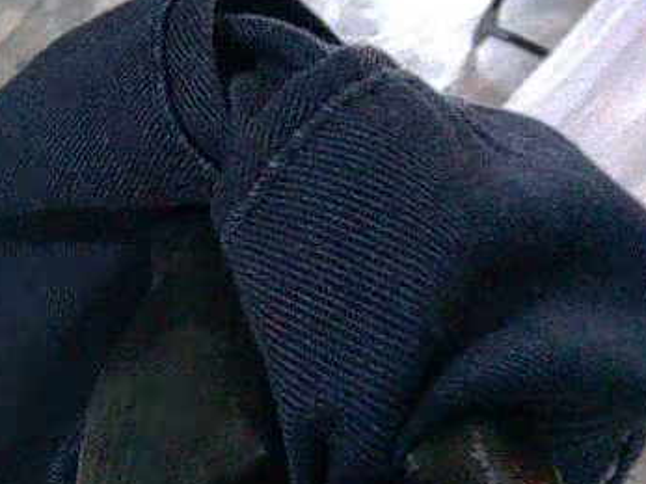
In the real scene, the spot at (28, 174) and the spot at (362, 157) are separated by 4.4 cm, point to point.
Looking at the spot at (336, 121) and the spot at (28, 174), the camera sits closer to the spot at (336, 121).
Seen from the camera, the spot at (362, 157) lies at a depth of 6.1 cm.
